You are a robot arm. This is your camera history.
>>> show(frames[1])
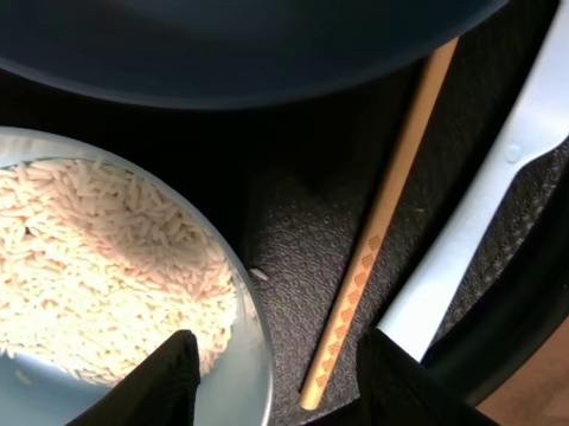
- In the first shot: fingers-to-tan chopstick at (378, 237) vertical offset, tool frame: 0.7 cm up
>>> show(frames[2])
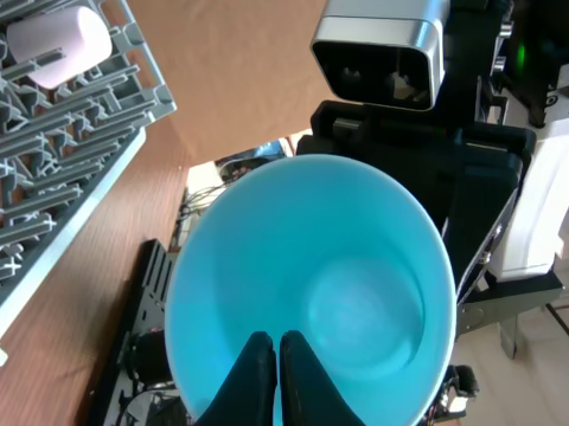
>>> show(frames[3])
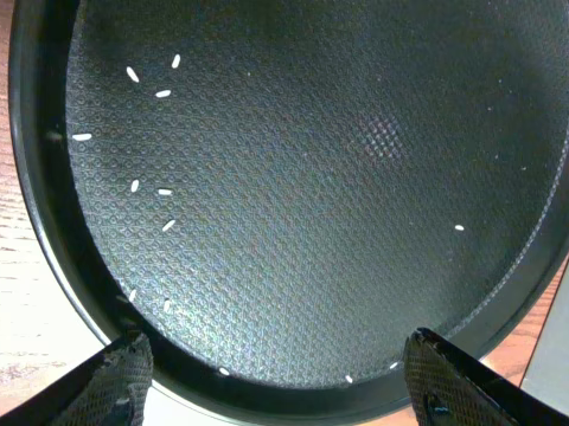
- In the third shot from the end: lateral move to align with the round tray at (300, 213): 0.8 cm to the right
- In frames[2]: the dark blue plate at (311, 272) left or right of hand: Right
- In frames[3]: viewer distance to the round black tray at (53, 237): 15.6 cm
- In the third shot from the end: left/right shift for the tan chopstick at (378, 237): 3.5 cm to the right
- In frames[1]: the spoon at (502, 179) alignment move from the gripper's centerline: 7.5 cm to the right and 2.6 cm up
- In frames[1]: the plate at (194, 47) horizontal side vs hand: Left
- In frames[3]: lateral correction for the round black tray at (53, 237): Left
